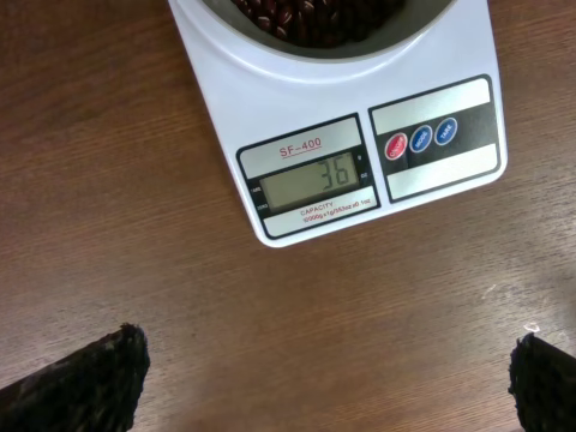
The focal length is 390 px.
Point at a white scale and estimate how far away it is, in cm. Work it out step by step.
Location: (348, 89)
Endpoints: (213, 127), (494, 42)
Size in the image = sqrt((494 - 213)^2 + (127 - 42)^2) = 294 px
Real size: about 15.3 cm
Distance = focal length * real size / size in the image = 390 * 15.3 / 294 = 20.3 cm
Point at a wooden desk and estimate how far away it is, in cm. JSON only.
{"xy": [95, 180], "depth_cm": 22.4}
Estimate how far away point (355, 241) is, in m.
0.248
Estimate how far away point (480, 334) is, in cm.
27.3
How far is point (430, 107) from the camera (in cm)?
21.0
